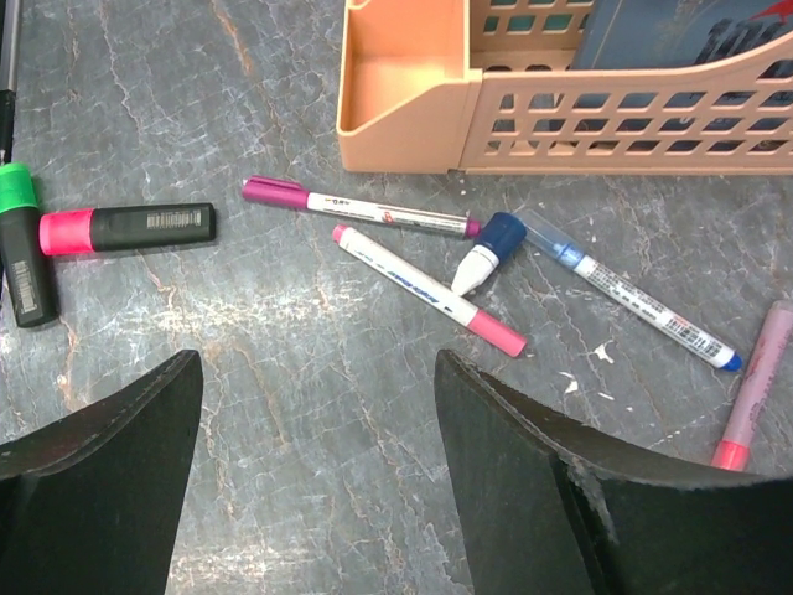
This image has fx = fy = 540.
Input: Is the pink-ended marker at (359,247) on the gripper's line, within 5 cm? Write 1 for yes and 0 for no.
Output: 0
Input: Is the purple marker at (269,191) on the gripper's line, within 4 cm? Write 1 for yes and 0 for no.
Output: 0
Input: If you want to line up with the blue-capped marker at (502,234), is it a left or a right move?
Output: Horizontally, the blue-capped marker at (502,234) is offset from the gripper to the right.
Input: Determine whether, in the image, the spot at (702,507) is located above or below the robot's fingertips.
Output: The spot at (702,507) appears below the robot's fingertips in the image.
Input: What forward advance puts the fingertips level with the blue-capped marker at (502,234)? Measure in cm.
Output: Along where the gripper points, the separation between its tips and the blue-capped marker at (502,234) is 12.9 cm.
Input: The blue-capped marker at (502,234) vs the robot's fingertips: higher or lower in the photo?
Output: The blue-capped marker at (502,234) is higher in the photo.
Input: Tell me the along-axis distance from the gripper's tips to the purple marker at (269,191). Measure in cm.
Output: In the gripper's forward direction, the gap from the tips to the purple marker at (269,191) measures 17.1 cm.
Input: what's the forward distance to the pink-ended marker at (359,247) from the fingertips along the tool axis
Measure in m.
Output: Measured along the approach axis, the fingertips are short of the pink-ended marker at (359,247) by 0.135 m.
